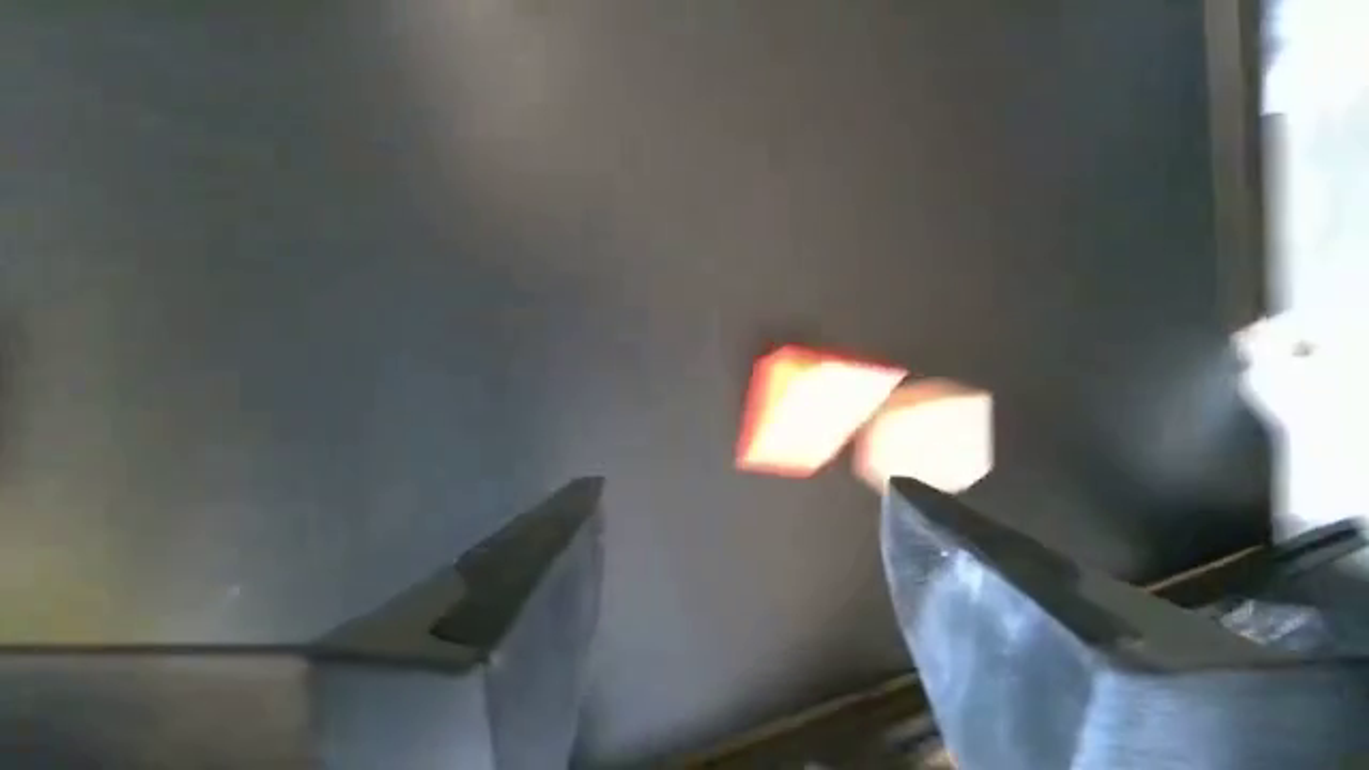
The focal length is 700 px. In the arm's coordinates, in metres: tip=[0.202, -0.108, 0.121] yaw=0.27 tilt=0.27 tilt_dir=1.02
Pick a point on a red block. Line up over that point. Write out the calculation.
Red block: at (803, 411)
Spot straight below the gripper: (644, 383)
Offset right in the image ≈ 0.053 m
Offset up in the image ≈ -0.011 m
Image right, in the arm's axes = (cos(yaw), sin(yaw)) = (cos(0.27), sin(0.27)) = (0.964, 0.267)
Image up, in the arm's axes = (-sin(yaw), cos(yaw)) = (-0.267, 0.964)
Move = offset right * image right + offset up * image up = 0.053 * (0.964, 0.267) + (-0.011) * (-0.267, 0.964) = (0.054, 0.004) m
Target = tip + move = (0.202, -0.108) + (0.054, 0.004) = (0.256, -0.104) m
Length of the move = sqrt(0.054^2 + 0.004^2) = 0.054 m
Lined up already (within 0.02 m)? 0.054 >= 0.02, so no
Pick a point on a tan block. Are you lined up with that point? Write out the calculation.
Tan block: at (937, 435)
Spot straight below the gripper: (644, 383)
Offset right in the image ≈ 0.095 m
Offset up in the image ≈ -0.017 m
Image right, in the arm's axes = (cos(yaw), sin(yaw)) = (cos(0.27), sin(0.27)) = (0.964, 0.267)
Image up, in the arm's axes = (-sin(yaw), cos(yaw)) = (-0.267, 0.964)
Move = offset right * image right + offset up * image up = 0.095 * (0.964, 0.267) + (-0.017) * (-0.267, 0.964) = (0.096, 0.009) m
Target = tip + move = (0.202, -0.108) + (0.096, 0.009) = (0.298, -0.099) m
Length of the move = sqrt(0.096^2 + 0.009^2) = 0.096 m
Lined up (within 0.02 m)? 0.096 >= 0.02, so no
